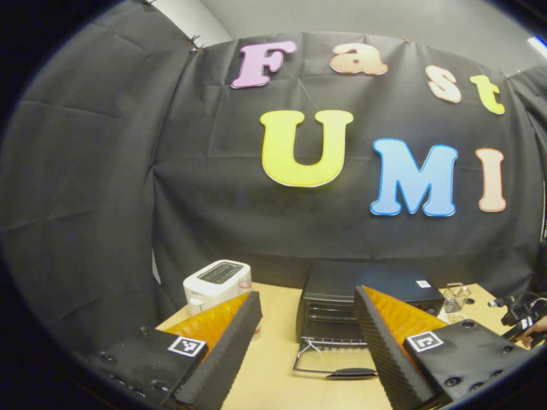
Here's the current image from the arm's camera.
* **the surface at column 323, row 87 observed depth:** 0.696 meters
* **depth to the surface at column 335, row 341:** 0.384 meters
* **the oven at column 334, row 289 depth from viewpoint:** 0.418 meters
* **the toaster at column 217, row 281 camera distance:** 0.517 meters
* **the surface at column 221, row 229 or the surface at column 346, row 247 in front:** The surface at column 346, row 247
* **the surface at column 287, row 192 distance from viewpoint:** 0.727 meters
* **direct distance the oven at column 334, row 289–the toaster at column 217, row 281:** 0.307 meters
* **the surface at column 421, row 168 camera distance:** 0.598 meters
